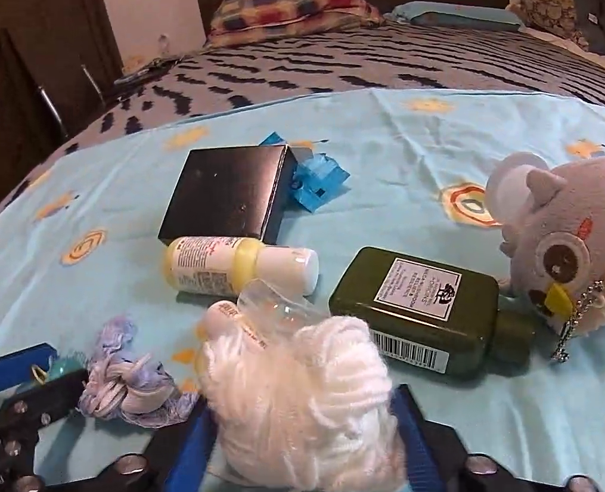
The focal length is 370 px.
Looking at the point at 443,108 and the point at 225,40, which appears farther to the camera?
the point at 225,40

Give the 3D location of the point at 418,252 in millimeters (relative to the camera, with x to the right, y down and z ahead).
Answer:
(61, 2, 187)

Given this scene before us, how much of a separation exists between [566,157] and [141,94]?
96.9 centimetres

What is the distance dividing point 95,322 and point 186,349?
2.87 inches

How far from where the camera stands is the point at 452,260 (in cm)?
17.8

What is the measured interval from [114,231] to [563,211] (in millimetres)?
295

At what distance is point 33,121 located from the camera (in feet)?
3.630

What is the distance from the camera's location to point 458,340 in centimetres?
11.7

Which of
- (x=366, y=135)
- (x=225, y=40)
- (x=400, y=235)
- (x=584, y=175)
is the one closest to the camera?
(x=584, y=175)

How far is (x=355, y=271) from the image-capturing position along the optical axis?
151 millimetres

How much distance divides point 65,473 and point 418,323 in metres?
0.165

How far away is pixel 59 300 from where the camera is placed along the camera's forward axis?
215 millimetres

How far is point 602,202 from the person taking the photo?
9.2 cm

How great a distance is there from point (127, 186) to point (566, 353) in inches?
15.04

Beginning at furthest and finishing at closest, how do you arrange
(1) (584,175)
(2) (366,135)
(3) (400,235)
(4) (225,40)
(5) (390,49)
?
(4) (225,40), (5) (390,49), (2) (366,135), (3) (400,235), (1) (584,175)

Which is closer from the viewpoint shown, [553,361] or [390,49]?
[553,361]

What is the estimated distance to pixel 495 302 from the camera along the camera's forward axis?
125 mm

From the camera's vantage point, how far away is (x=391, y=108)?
0.371m

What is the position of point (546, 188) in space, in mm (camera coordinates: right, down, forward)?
(85, -24, 109)

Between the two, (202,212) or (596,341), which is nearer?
(596,341)

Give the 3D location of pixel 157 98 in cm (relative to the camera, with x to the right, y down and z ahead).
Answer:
(-32.6, -34.7, 74.8)

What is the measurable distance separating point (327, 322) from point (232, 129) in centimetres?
36.5

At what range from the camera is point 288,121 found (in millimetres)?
395
